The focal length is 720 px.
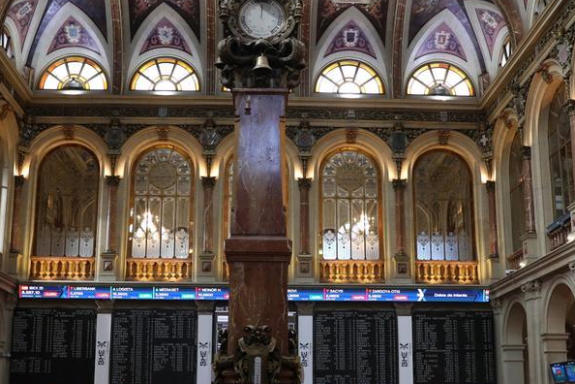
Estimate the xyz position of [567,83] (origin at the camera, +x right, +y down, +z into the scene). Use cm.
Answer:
(668, -254, 1746)

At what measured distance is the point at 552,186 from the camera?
19356 millimetres

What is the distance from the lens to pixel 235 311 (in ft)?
24.2

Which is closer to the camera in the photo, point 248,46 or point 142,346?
point 248,46

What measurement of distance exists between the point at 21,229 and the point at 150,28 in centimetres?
783

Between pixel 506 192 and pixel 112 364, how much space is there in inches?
518

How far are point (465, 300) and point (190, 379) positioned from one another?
8.73 meters

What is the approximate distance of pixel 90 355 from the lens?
21.1m

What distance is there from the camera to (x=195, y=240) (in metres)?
22.6

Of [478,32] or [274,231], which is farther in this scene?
[478,32]

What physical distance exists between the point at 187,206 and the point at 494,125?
10.1 m

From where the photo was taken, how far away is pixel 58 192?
23672 mm

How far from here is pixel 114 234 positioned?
73.8 feet

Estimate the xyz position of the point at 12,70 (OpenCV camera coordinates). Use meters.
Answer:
(-8.10, -3.53, 21.41)

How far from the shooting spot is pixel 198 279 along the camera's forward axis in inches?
867

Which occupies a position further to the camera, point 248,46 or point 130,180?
point 130,180

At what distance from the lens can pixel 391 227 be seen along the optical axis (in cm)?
2296

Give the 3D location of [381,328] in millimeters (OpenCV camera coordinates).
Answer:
(2880, 4166, 21670)

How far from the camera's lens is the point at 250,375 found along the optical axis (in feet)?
23.3

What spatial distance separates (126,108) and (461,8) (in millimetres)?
11314

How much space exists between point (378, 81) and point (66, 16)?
10.5 m
